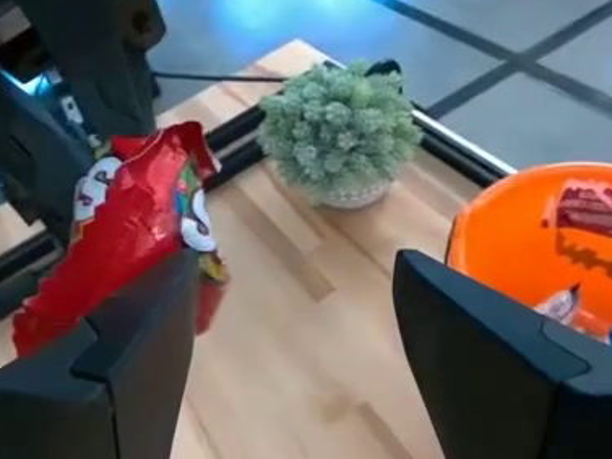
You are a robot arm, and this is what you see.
Operator: Is the small potted plant seen at x=338, y=137 less than 30 inches from the gripper's fingertips? (Y/N)
Robot: Y.
Operator: how far do I still have to push forward to be even with the orange bucket seen at x=606, y=227
(Unit: inches)
Robot: Approximately 9.6 inches.
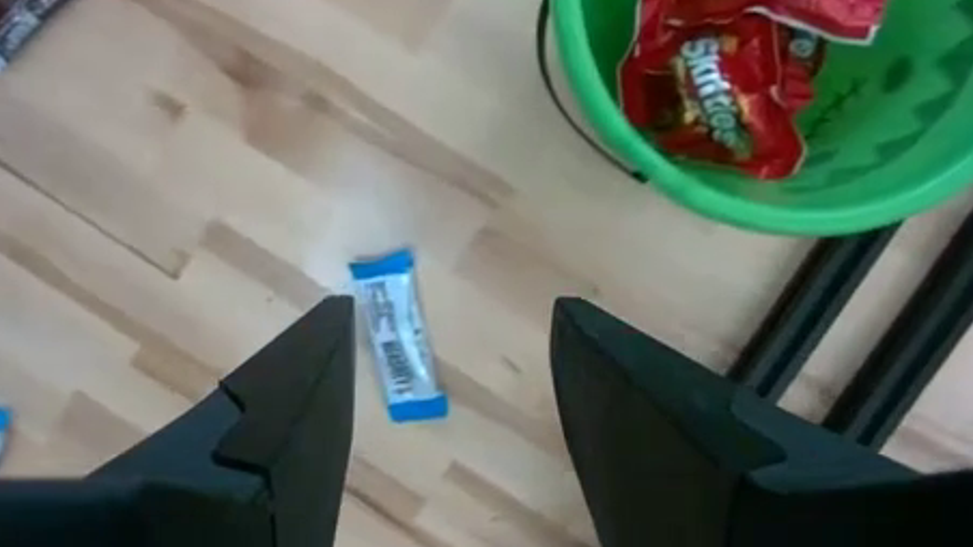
Operator: Is the round green plastic bucket seen at x=933, y=100 less than 4 inches from the gripper's fingertips? (Y/N)
Robot: N.
